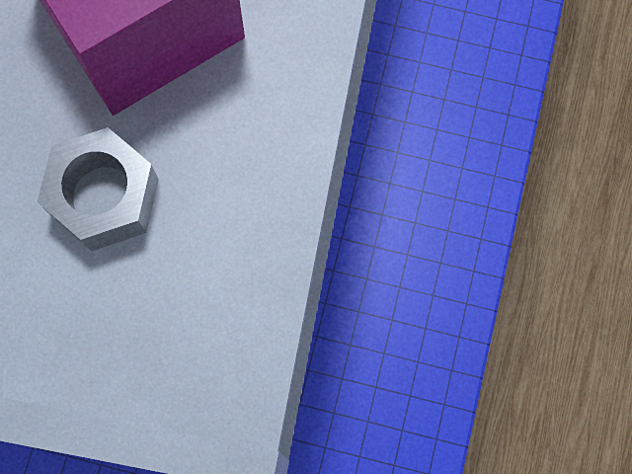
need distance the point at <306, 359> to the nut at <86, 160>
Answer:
about 231 millimetres
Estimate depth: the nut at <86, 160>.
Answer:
about 399 millimetres
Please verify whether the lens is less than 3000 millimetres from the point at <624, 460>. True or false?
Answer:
true
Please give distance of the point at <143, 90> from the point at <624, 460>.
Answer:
about 1075 millimetres
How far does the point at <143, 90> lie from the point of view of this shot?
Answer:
about 412 millimetres
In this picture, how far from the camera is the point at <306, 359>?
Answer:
about 590 millimetres
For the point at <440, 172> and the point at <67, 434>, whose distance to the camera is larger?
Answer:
the point at <440, 172>
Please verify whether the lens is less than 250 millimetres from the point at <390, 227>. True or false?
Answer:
false
